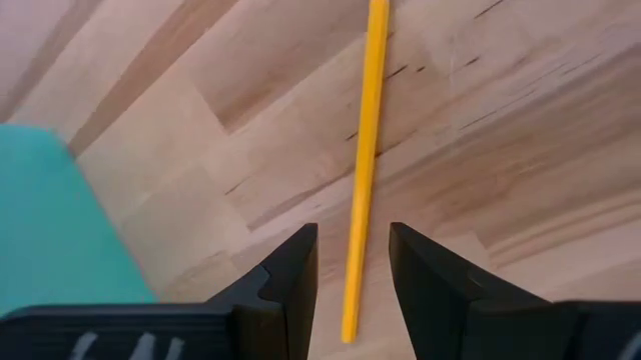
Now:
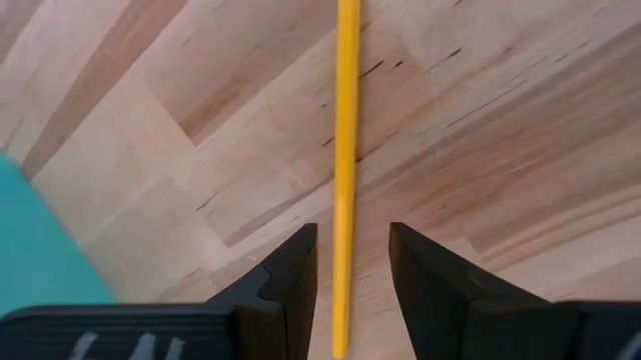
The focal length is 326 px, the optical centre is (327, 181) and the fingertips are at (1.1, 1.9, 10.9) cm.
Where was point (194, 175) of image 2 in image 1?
[225, 162]
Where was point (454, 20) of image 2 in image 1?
[473, 32]
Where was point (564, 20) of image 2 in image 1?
[575, 36]
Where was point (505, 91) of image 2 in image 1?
[517, 98]
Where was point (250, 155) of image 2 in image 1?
[279, 146]
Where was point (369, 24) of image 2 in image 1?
[396, 32]
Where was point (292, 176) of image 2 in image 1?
[316, 167]
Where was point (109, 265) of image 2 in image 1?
[139, 243]
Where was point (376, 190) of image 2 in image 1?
[393, 184]
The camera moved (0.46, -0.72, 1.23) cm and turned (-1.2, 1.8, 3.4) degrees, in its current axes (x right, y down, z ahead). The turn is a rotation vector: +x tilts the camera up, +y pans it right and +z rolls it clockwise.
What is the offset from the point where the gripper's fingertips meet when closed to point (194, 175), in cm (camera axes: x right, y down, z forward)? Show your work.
In image 1: (225, 162)
Lens distortion: small
With the camera's turn undone = (225, 162) rotated by (1.2, -1.8, -3.4) degrees = (212, 161)
Disparity in x = 212 − 194 = 18 px
Pixels from centre = 212 − 327 = -115 px
Depth = (focal length × move right − pixels from centre × move ahead) ÷ disparity = (326 × 0.46 − (-115) × 1.23) ÷ 18 = (149.96 − (-141.45)) ÷ 18 = 291.41 ÷ 18 = 16.2 cm
Right of the camera = (x − centre x) × depth ÷ focal length = (194 − 327) × 16.2 ÷ 326 = -6.6 cm
Down from the camera = (y − centre y) × depth ÷ focal length = (175 − 181) × 16.2 ÷ 326 = -0.3 cm
From the fingertips = (right, down, depth) − fingertips = (-6.6, -0.3, 16.2) − (1.1, 1.9, 10.9) = (-7.7, -2.2, 5.3) cm
Between the fingers? no
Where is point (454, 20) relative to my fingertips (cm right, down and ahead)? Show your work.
In image 1: (473, 32)
Lens distortion: small
With the camera's turn undone = (473, 32) rotated by (1.2, -1.8, -3.4) degrees = (453, 18)
Disparity in y = 18 − 20 = -2 px, too small to triangulate
Depth by eye ≈ 11.1 cm
Right of the camera = (x − centre x) × depth ÷ focal length = (454 − 327) × 11.1 ÷ 326 = 4.3 cm
Down from the camera = (y − centre y) × depth ÷ focal length = (20 − 181) × 11.1 ÷ 326 = -5.5 cm
From the fingertips = (right, down, depth) − fingertips = (4.3, -5.5, 11.1) − (1.1, 1.9, 10.9) = (3.2, -7.4, 0.2) cm
Between the fingers? no
